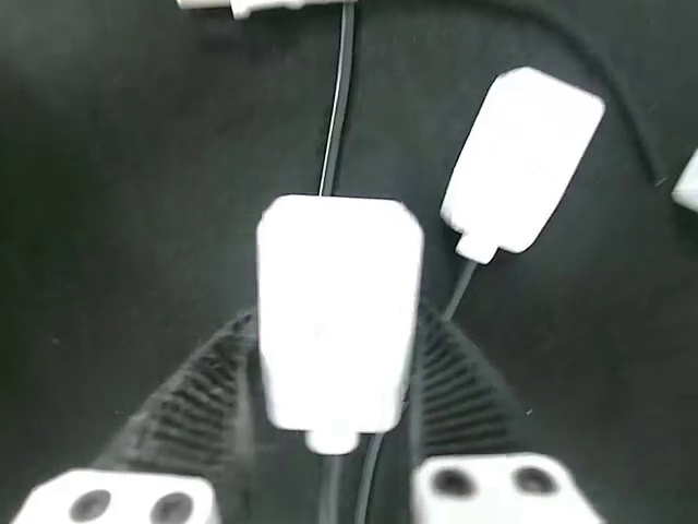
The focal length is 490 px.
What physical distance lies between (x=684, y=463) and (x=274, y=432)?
159 millimetres

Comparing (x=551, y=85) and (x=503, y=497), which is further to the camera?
(x=551, y=85)

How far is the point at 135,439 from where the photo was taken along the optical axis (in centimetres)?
8.5

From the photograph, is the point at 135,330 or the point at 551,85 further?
the point at 135,330

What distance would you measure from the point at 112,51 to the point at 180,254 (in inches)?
2.69

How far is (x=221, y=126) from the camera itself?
16.4 cm

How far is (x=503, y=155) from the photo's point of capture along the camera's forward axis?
14.9 cm

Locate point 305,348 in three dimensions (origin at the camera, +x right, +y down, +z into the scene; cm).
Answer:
(-0.8, 2.1, 11.0)

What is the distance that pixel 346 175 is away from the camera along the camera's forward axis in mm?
168

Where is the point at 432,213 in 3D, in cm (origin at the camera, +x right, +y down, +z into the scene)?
(3.1, -1.4, 17.0)

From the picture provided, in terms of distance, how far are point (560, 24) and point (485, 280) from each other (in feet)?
0.28

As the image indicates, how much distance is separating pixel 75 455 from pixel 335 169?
0.484 feet

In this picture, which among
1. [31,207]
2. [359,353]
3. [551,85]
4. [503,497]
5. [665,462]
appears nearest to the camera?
[503,497]

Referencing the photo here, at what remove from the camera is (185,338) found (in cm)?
18.0

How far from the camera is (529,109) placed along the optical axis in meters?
0.15

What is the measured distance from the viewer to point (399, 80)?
16.1 centimetres

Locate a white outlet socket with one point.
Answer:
(339, 311)

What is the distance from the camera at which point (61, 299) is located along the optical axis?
0.18m
